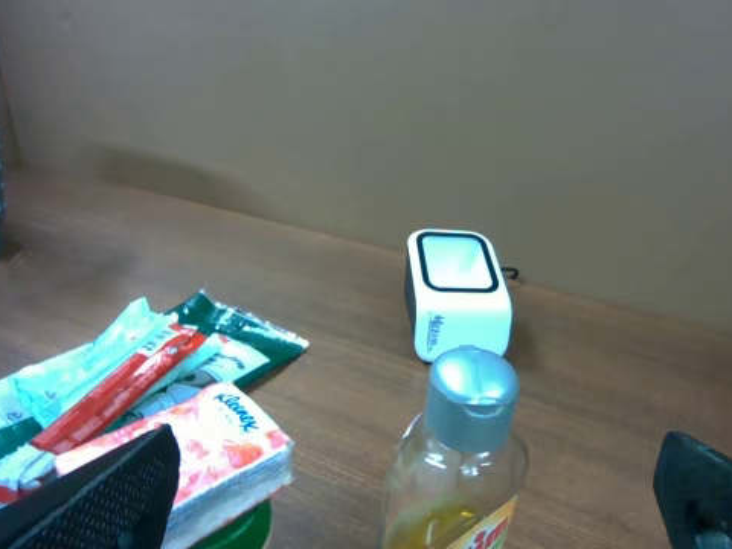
Operator: Would the lens need a longer focus distance for the silver cap at (471, 395) than for the white box-shaped barcode scanner?
Robot: No
Operator: Assuming they are the same real size, which would fill more of this camera's frame, the silver cap at (471, 395) or the white box-shaped barcode scanner?
Robot: The silver cap
Operator: If fog creeps into the image from the top edge, which of the white box-shaped barcode scanner or the silver cap at (471, 395) is swallowed first?
Robot: The white box-shaped barcode scanner
